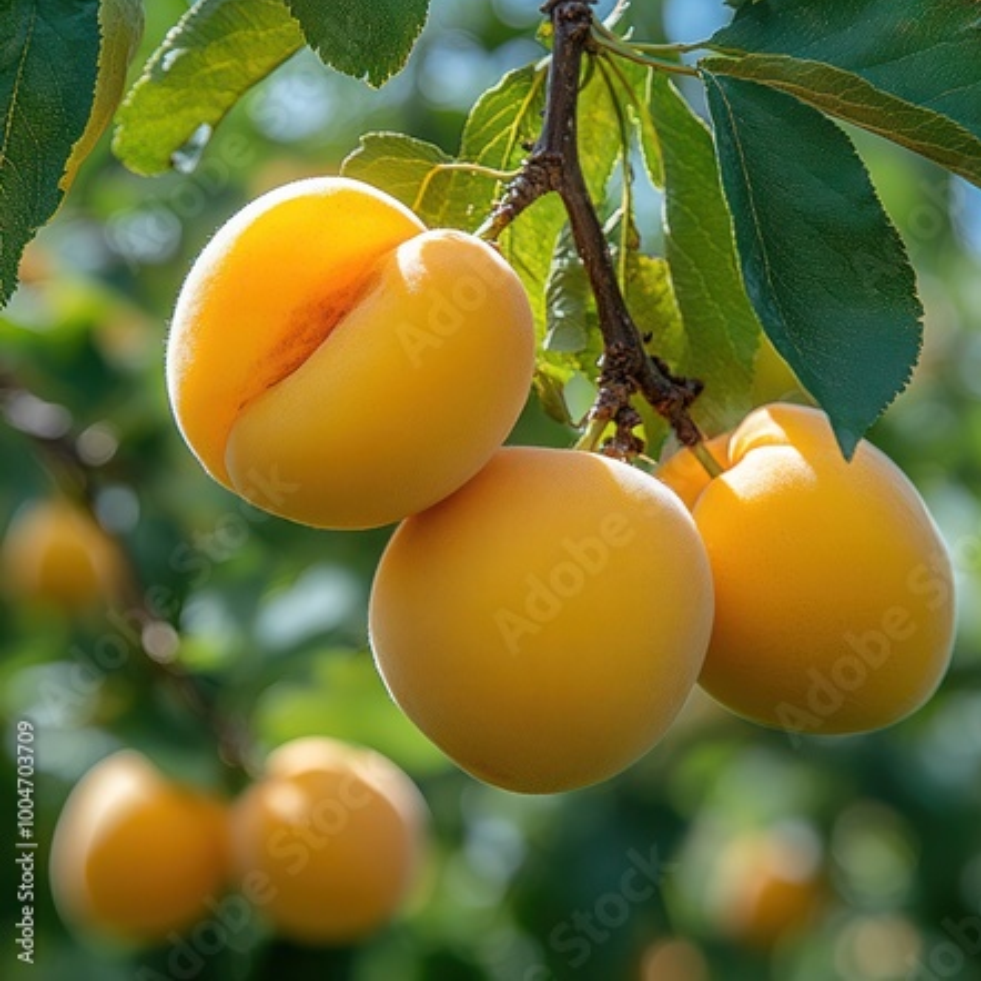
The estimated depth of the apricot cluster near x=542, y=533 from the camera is 0.306 metres.
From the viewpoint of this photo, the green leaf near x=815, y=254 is 0.317 metres away.
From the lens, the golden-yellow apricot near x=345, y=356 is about 0.301 metres away.
